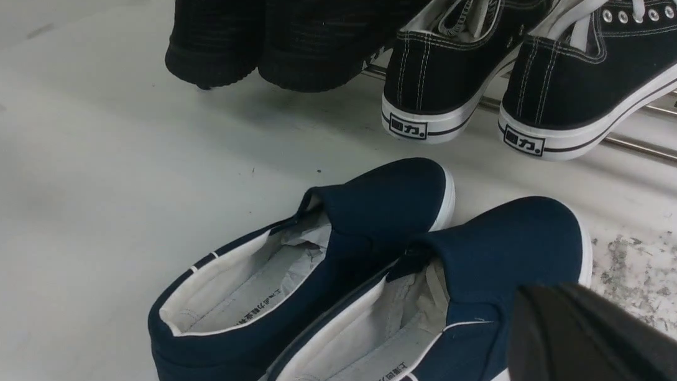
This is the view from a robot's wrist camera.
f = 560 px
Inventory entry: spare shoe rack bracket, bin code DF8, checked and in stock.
[request] What's the distance from my viewpoint to the spot at x=72, y=211? Answer in a sentence.
[reply] Seen from the camera, the spot at x=72, y=211 lies at a depth of 467 mm.
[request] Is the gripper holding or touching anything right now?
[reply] Nothing that can be clearly seen
[request] What depth does the camera see the point at x=349, y=377 at? Answer in a sentence.
[reply] The depth of the point at x=349, y=377 is 314 mm.
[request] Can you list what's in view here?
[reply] There are navy slip-on shoes, black sneakers with white soles, another pair of black footwear, metal rack bars and a pale surface.
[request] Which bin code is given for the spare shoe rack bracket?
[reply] DF8
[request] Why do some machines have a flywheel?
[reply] A flywheel stores rotational energy and helps keep the machine's speed steady.
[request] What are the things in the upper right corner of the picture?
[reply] They are a pair of black sneakers with white soles and laces.
